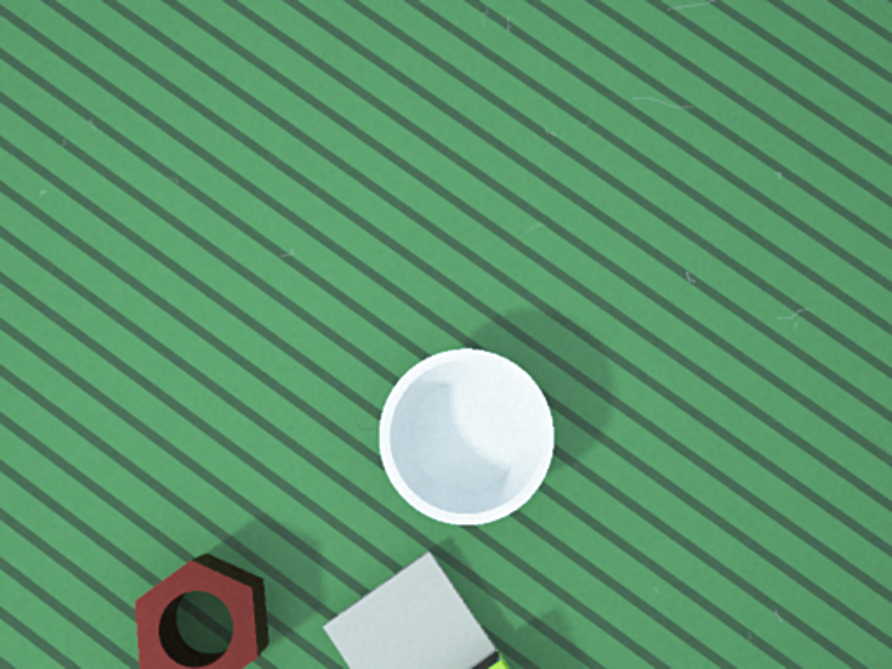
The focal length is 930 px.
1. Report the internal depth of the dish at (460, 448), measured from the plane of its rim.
2.1 centimeters
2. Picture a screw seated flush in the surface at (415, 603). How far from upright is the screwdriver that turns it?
0 deg
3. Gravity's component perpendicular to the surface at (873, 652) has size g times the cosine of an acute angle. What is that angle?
0 deg
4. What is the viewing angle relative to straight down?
6 deg
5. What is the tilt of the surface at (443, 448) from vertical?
90 deg
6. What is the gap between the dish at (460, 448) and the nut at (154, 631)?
5.7 centimeters
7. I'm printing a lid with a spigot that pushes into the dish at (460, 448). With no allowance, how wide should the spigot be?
5.1 centimeters
